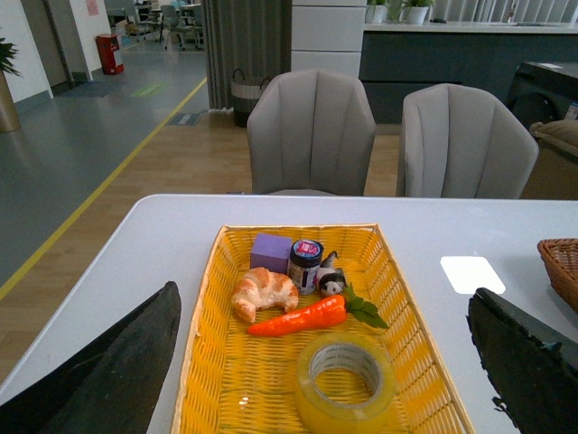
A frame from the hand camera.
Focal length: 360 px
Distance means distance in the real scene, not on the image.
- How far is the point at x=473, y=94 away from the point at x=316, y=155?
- The distance from the point at x=473, y=94 to the point at x=316, y=155 is 21.0 in.
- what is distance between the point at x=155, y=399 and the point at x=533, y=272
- The 3D distance between the point at x=155, y=399 and the point at x=533, y=272 comes to 28.4 in.
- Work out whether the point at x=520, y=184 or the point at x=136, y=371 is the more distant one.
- Out of the point at x=520, y=184 and the point at x=136, y=371, the one further from the camera is the point at x=520, y=184.
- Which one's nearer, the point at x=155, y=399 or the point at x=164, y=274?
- Of the point at x=155, y=399 and the point at x=164, y=274, nearest the camera position is the point at x=155, y=399.
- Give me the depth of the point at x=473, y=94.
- The point at x=473, y=94 is at a depth of 43.6 in.
